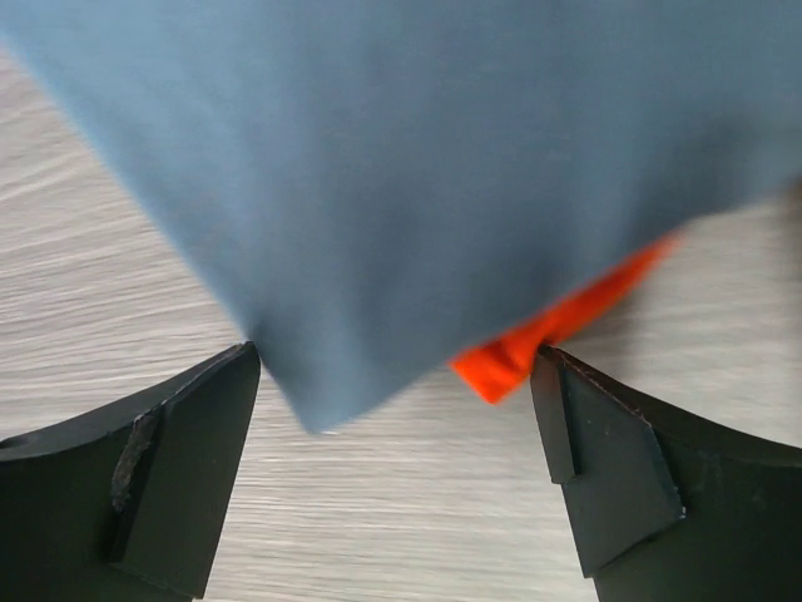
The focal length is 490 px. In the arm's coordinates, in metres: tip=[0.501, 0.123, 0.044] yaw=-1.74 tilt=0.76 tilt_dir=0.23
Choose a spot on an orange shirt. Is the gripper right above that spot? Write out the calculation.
Orange shirt: pixel (496, 366)
Spot straight below the gripper: (418, 341)
Offset right in the picture ≈ 0.029 m
Offset up in the picture ≈ -0.004 m
Picture right, in the arm's axes = (cos(yaw), sin(yaw)) = (cos(-1.74), sin(-1.74)) = (-0.168, -0.986)
Picture up, in the arm's axes = (-sin(yaw), cos(yaw)) = (0.986, -0.168)
Move = offset right * picture right + offset up * picture up = 0.029 * (-0.168, -0.986) + (-0.004) * (0.986, -0.168) = (-0.009, -0.028) m
New position = tip + move = (0.501, 0.123) + (-0.009, -0.028) = (0.492, 0.095) m
Length of the move = sqrt((-0.009)^2 + (-0.028)^2) = 0.029 m
Lined up (within 0.02 m)? 0.029 >= 0.02, so no
